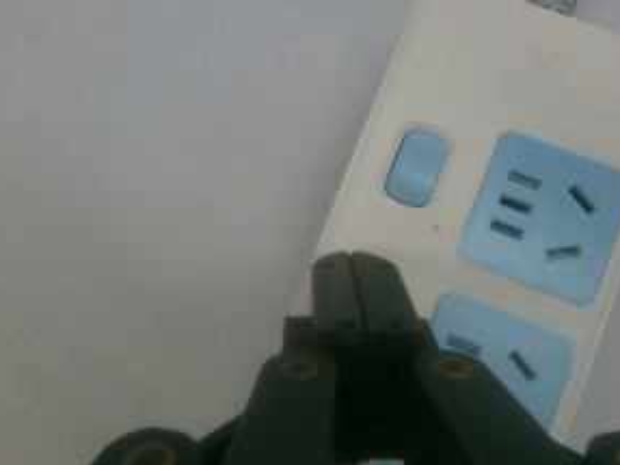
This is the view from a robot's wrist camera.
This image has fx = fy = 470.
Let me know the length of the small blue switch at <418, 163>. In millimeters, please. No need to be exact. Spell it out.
Eighteen millimetres.
